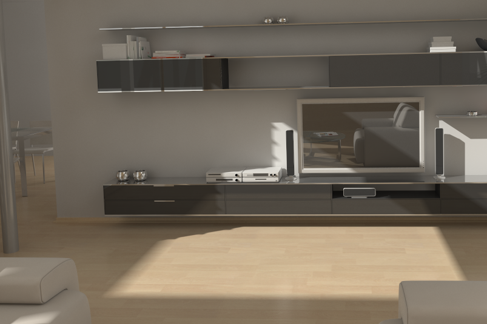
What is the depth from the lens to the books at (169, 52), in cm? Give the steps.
Opposite edges: (153, 53), (182, 52)
Physical size across the view ~ 27.4 cm
Size in the image = sqrt((182 - 153)**2 + (53 - 52)**2) = 29 px
Focal length ~ 540 px
Distance from the camera = focal length * physical size / size in the image = 540 * 27.4 / 29 = 510.2 cm
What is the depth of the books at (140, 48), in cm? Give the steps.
Opposite edges: (141, 37), (142, 58)
Physical size across the view ~ 21.2 cm
Size in the image = sqrt((142 - 141)**2 + (58 - 37)**2) = 21 px
Distance from the camera = focal length * physical size / size in the image = 540 * 21.2 / 21 = 545.1 cm
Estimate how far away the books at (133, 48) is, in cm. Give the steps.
Opposite edges: (131, 35), (133, 59)
Physical size across the view ~ 23.6 cm
Size in the image = sqrt((133 - 131)**2 + (59 - 35)**2) = 24 px
Distance from the camera = focal length * physical size / size in the image = 540 * 23.6 / 24 = 531.0 cm
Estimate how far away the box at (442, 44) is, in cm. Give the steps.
Opposite edges: (428, 44), (453, 44)
Physical size across the view ~ 23.3 cm
Size in the image = 453 - 428 = 25 px
Distance from the camera = focal length * physical size / size in the image = 540 * 23.3 / 25 = 503.3 cm
